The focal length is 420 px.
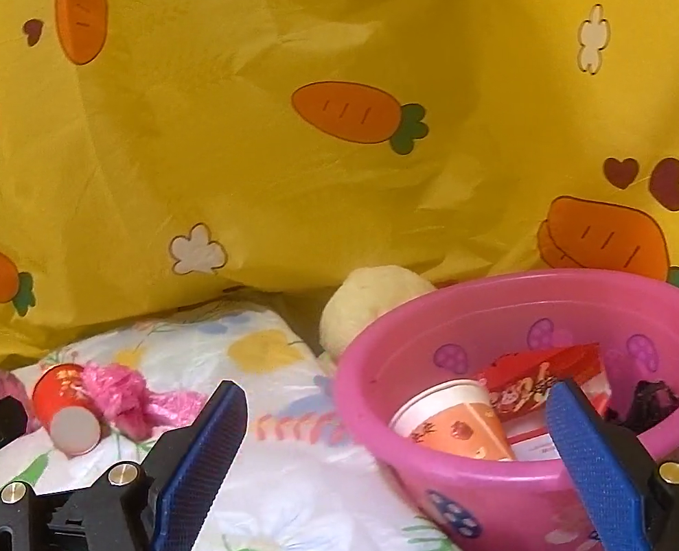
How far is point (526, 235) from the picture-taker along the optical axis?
1.551 ft

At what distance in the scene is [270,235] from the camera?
19.27 inches

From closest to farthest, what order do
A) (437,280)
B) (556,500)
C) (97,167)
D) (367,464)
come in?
1. (556,500)
2. (367,464)
3. (97,167)
4. (437,280)

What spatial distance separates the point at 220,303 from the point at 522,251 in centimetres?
38.6

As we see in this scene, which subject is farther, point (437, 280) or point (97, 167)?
point (437, 280)

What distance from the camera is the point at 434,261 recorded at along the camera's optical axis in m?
0.582

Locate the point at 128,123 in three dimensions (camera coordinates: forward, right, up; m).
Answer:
(0.378, -0.220, 0.153)

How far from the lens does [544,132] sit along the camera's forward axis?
1.325 ft

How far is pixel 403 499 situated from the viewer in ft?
0.723

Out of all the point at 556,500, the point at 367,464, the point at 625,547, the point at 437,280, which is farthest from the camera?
the point at 437,280

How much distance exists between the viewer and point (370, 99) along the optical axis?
0.490m

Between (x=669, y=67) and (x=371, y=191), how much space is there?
38.4 centimetres

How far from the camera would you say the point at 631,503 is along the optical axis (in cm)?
5.7

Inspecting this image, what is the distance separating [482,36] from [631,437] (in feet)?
1.670

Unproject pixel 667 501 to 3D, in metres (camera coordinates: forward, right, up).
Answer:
(0.053, 0.060, -0.043)

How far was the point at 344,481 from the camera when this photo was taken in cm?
24.6

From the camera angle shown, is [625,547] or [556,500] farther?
[556,500]

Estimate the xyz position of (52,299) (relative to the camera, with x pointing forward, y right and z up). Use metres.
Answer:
(0.471, -0.386, -0.031)

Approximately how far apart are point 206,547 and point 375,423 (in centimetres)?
14.1

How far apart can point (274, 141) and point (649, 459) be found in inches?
19.75

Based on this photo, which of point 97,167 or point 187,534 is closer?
point 187,534

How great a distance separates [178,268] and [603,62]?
47.5cm

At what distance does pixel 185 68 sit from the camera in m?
0.433
